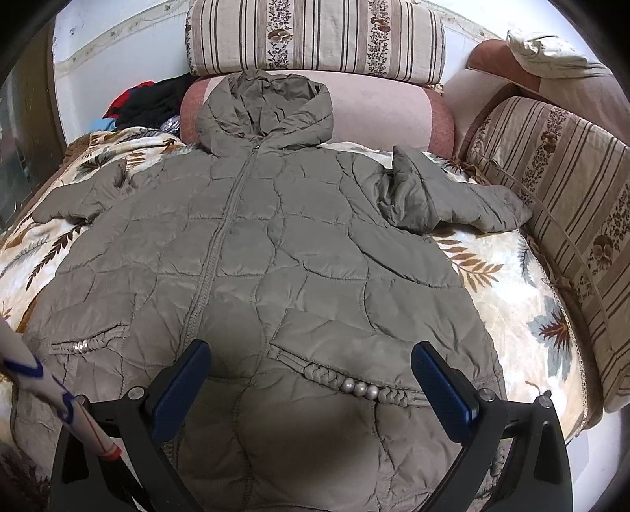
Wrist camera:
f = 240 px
Depth to the quilted coat at pixel (275, 251), please.
A: 48.2 cm B: 25.0 cm
B
How far from the camera would you say the leaf-print blanket at pixel (512, 283) is?
A: 46.8 cm B: 27.8 cm
B
What distance is there between the leaf-print blanket at pixel (512, 283) and the quilted coat at pixel (275, 251)?
A: 58.5 cm B: 34.8 cm C: 12.4 cm D: 20.8 cm
B
Kindly provide the distance between the spot at (264, 120) and the spot at (271, 460).
A: 56.6 cm B: 85.4 cm
A
whats closer to the camera the spot at (305, 124) or the spot at (271, 460)
A: the spot at (305, 124) B: the spot at (271, 460)
B
